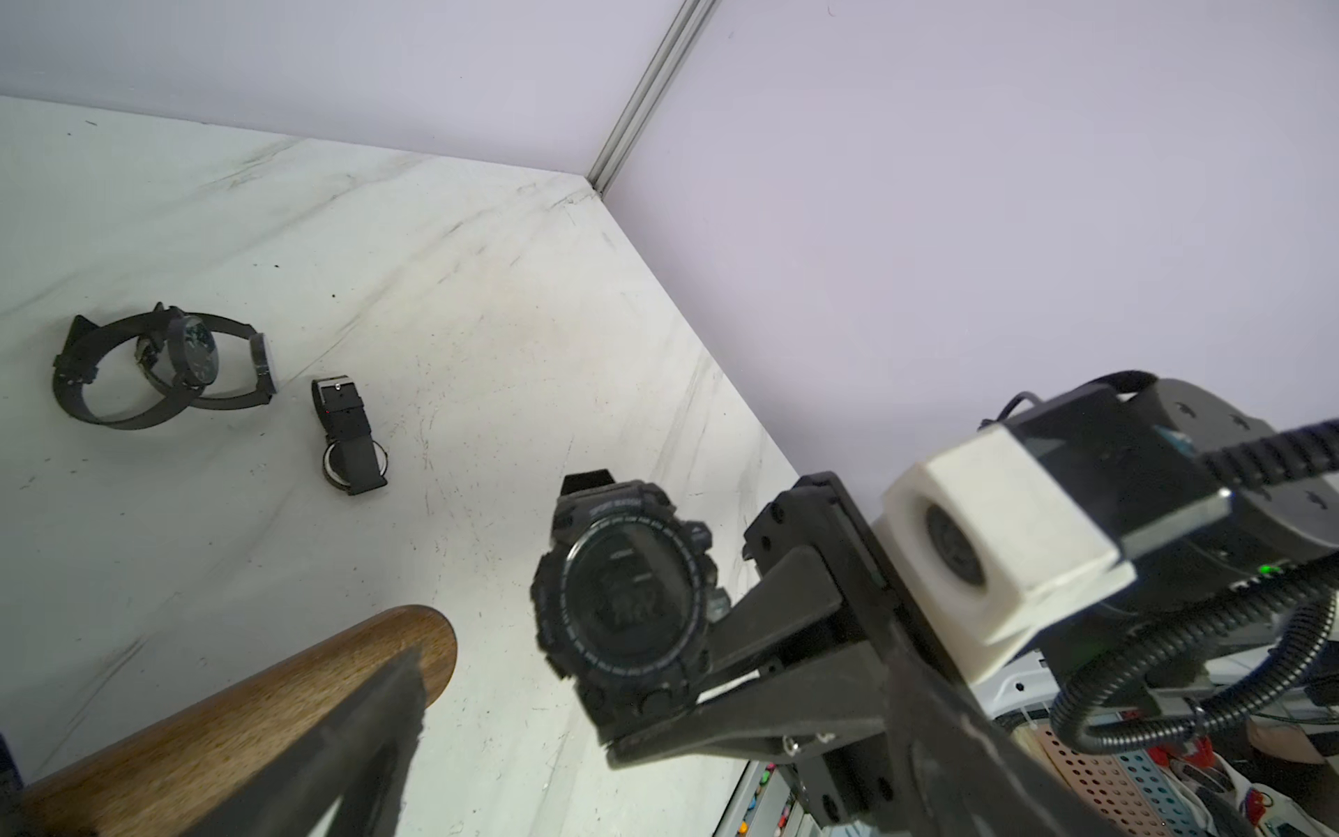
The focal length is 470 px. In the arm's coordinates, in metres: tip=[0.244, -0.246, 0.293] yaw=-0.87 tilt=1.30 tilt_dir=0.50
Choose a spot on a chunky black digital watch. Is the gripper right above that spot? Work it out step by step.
Chunky black digital watch: at (627, 586)
Where the gripper would land: (365, 817)
Gap right in the image ≈ 0.005 m
Gap up in the image ≈ 0.028 m
Image right, in the arm's axes = (cos(yaw), sin(yaw)) = (cos(-0.87), sin(-0.87)) = (0.645, -0.764)
Image up, in the arm's axes = (-sin(yaw), cos(yaw)) = (0.764, 0.645)
Move = gap right × image right + gap up × image up = 0.005 × (0.645, -0.764) + 0.028 × (0.764, 0.645) = (0.025, 0.014) m
New position = tip + move = (0.244, -0.246) + (0.025, 0.014) = (0.269, -0.232) m
Length of the move = √(0.025² + 0.014²) = 0.029 m
Lined up (within 0.02 m)? 0.029 ≥ 0.02, so no
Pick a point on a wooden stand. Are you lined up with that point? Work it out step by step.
Wooden stand: at (276, 709)
Where the gripper would land: (365, 817)
Gap right in the image ≈ -0.062 m
Gap up in the image ≈ 0.023 m
Image right, in the arm's axes = (cos(yaw), sin(yaw)) = (cos(-0.87), sin(-0.87)) = (0.645, -0.764)
Image up, in the arm's axes = (-sin(yaw), cos(yaw)) = (0.764, 0.645)
Move = gap right × image right + gap up × image up = -0.062 × (0.645, -0.764) + 0.023 × (0.764, 0.645) = (-0.022, 0.062) m
New position = tip + move = (0.244, -0.246) + (-0.022, 0.062) = (0.222, -0.184) m
Length of the move = √((-0.022)² + 0.062²) = 0.066 m
Lined up (within 0.02 m)? 0.066 ≥ 0.02, so no
